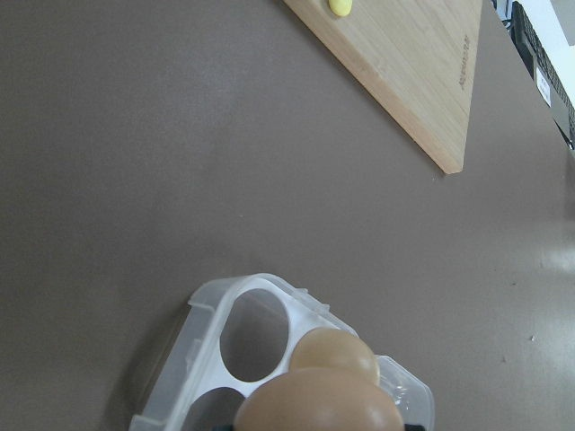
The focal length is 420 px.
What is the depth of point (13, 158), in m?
0.16
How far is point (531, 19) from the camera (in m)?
1.02
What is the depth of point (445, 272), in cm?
39.2
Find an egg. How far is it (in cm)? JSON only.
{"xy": [326, 347], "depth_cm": 20.3}
